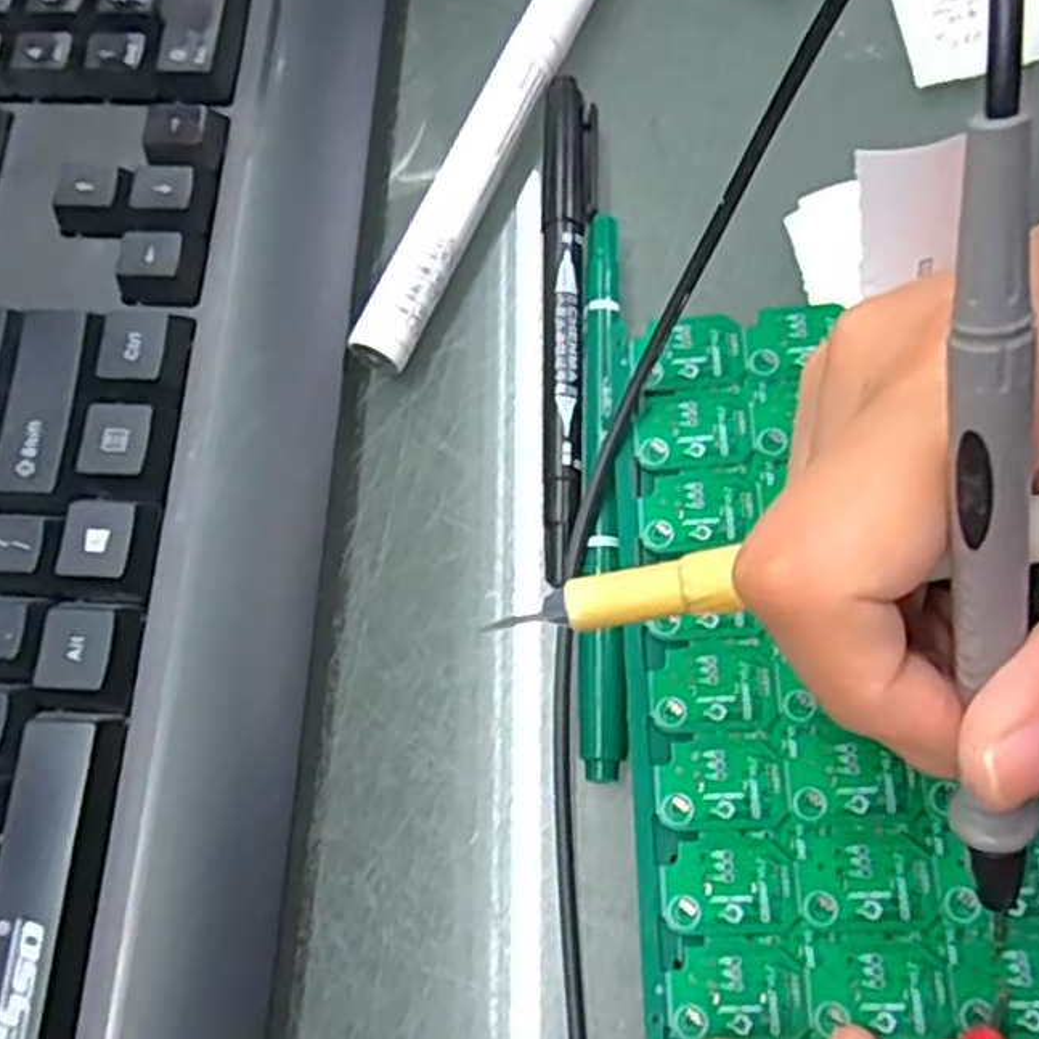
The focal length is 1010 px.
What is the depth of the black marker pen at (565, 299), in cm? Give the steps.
Opposite edges: (556, 81), (556, 585)
Physical size across the line of sight: about 12.6 cm
Size in the image = 585 - 81 = 504 px
Depth = focal length * physical size / size in the image = 1010 * 12.6 / 504 = 25.2 cm
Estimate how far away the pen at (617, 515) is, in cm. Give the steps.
Opposite edges: (613, 217), (602, 784)
Physical size across the line of sight: about 13.1 cm
Size in the image = sqrt((613 - 602)^2 + (784 - 217)^2) = 567 px
Depth = focal length * physical size / size in the image = 1010 * 13.1 / 567 = 23.3 cm
